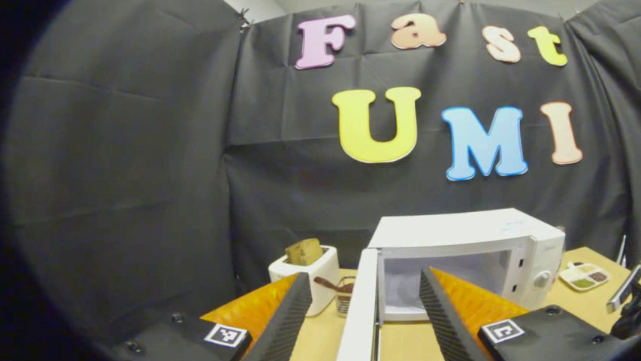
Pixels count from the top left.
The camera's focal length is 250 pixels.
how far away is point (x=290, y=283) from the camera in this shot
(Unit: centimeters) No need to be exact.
About 13cm.
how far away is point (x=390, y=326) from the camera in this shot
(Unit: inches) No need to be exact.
I'd say 19in.
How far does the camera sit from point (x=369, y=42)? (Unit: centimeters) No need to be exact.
Point (x=369, y=42) sits about 93cm away.
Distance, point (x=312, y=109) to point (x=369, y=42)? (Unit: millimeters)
Somewhere around 465mm.
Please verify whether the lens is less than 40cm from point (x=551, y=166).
no
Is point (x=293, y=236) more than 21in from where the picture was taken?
yes
